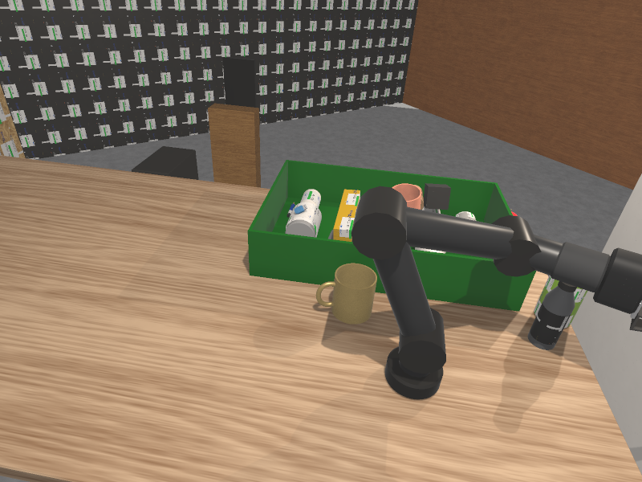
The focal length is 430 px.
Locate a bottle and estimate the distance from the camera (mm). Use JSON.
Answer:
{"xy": [552, 316], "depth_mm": 796}

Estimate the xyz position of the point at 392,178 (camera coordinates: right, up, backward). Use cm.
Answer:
(20.3, 17.8, -122.4)

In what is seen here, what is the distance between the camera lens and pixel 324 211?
1.240 m

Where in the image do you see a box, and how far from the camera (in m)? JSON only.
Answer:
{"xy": [346, 215], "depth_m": 1.011}

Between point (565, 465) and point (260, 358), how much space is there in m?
0.510

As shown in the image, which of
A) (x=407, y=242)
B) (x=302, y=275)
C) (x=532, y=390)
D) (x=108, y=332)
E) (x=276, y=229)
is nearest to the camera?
(x=407, y=242)

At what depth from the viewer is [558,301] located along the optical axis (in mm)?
782

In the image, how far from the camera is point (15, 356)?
0.751 m

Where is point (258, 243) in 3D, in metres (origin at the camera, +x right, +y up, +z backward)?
(-0.136, -0.004, -0.926)

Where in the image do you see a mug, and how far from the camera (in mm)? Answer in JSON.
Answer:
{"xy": [351, 299], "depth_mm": 831}

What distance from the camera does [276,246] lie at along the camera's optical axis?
0.924 meters

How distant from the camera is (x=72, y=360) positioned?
29.58 inches

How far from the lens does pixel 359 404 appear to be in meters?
0.710

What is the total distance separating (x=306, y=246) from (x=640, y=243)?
891 millimetres

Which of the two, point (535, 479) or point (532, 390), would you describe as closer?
point (535, 479)

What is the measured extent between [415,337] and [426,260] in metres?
0.259

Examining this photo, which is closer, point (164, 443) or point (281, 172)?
point (164, 443)

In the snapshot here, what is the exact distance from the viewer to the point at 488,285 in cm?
90.3

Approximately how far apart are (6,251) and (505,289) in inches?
44.66

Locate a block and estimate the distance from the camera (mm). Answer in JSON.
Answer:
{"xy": [436, 196], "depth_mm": 1093}

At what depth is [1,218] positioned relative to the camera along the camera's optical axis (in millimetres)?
1116
